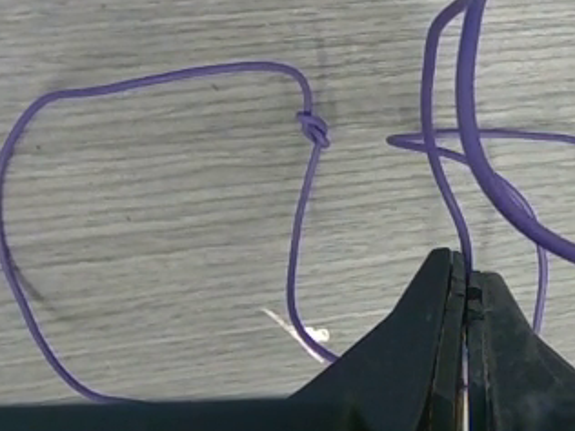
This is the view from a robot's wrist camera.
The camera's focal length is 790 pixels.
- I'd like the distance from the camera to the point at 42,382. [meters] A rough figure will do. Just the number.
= 0.24
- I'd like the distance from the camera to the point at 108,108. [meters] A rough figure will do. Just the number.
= 0.21
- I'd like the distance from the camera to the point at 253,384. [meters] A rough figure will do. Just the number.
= 0.24
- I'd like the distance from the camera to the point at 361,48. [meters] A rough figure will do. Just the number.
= 0.20
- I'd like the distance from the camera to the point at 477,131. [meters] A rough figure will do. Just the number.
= 0.20
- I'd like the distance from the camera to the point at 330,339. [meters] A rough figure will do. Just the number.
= 0.23
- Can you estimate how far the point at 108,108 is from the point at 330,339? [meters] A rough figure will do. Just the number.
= 0.09
